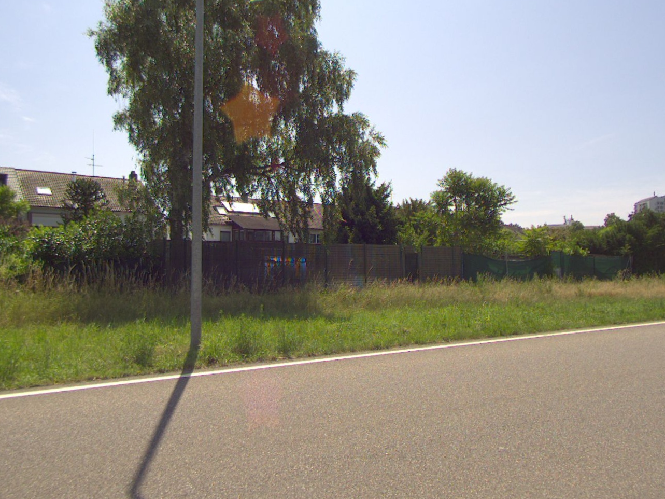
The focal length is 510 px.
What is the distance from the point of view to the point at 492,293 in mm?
16051

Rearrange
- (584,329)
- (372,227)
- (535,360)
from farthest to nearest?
1. (372,227)
2. (584,329)
3. (535,360)

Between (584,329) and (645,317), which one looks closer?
(584,329)

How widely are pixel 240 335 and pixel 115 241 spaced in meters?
12.1

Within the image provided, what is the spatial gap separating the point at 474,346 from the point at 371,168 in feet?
40.2

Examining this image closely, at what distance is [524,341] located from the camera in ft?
29.7

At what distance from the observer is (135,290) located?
34.7 ft

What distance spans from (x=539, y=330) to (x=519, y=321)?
720 mm

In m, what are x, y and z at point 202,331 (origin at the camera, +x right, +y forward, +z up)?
(-2.04, 7.85, -1.24)

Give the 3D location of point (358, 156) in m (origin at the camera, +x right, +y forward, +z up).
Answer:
(0.98, 19.97, 3.46)

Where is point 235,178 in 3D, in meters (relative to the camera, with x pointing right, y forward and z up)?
(-4.32, 22.24, 3.01)

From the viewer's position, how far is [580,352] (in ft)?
26.7

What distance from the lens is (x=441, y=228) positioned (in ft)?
90.0

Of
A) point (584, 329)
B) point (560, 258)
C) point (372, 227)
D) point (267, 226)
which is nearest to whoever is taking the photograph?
point (584, 329)

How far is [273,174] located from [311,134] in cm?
297

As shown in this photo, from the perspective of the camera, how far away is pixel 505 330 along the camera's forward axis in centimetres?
1006

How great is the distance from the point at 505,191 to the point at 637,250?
14382mm

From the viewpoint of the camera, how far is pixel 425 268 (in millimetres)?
24954

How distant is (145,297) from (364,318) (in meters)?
4.66

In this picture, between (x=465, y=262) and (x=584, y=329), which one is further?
(x=465, y=262)

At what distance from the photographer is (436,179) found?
27.8 metres

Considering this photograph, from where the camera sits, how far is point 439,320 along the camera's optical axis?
32.6 ft

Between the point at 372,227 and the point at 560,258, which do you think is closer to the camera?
the point at 372,227
